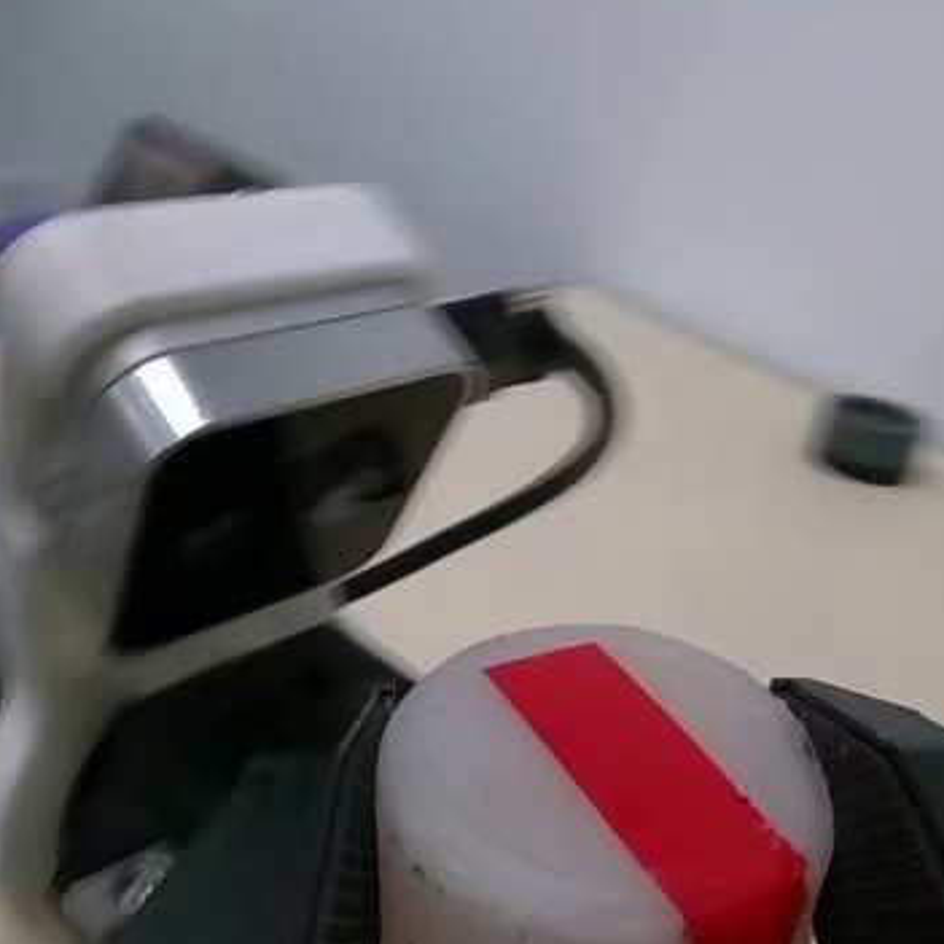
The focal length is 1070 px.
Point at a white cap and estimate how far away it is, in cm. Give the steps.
Position in the image: (606, 802)
Edge pixels: (383, 870), (824, 870)
Span in the image = 824 − 383 = 441 px
Actual span ≈ 3.3 cm
Depth = focal length × actual span ÷ span in the image = 1070 × 3.3 ÷ 441 = 8.0 cm
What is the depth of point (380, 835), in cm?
8.2
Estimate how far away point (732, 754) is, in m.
0.084
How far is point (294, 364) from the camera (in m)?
0.112
